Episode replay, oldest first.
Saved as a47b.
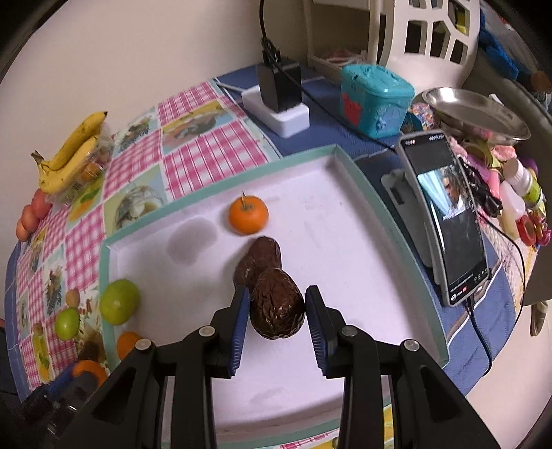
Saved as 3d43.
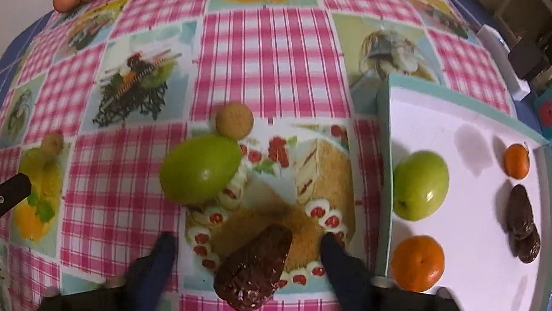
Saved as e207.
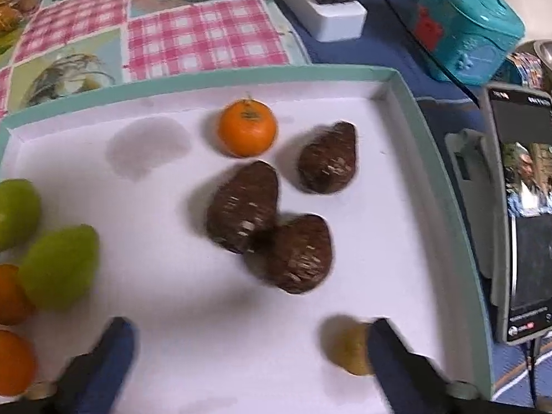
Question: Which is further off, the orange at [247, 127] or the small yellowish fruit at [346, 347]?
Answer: the orange

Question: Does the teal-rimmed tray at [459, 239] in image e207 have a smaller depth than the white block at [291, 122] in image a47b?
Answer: yes

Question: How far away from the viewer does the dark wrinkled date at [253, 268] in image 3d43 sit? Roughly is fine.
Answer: 4 inches

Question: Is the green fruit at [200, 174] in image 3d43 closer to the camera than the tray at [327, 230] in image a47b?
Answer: yes

